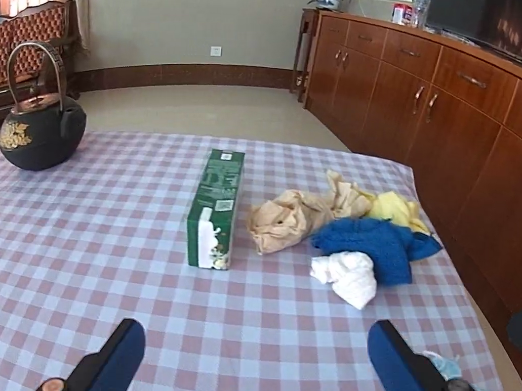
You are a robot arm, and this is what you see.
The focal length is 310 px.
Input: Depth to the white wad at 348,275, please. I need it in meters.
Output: 0.238 m
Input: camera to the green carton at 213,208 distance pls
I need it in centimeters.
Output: 25.8 cm
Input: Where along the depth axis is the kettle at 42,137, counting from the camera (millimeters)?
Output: 334 mm
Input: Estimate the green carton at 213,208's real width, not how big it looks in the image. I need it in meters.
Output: 0.038 m
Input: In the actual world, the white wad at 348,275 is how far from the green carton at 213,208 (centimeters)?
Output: 12.4 cm
